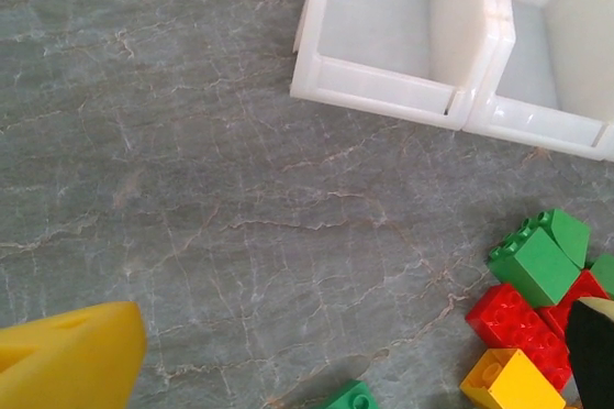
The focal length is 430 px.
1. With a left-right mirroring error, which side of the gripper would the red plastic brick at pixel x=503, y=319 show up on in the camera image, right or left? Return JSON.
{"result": "left"}
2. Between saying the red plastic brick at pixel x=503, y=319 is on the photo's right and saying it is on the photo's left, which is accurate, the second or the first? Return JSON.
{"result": "the first"}
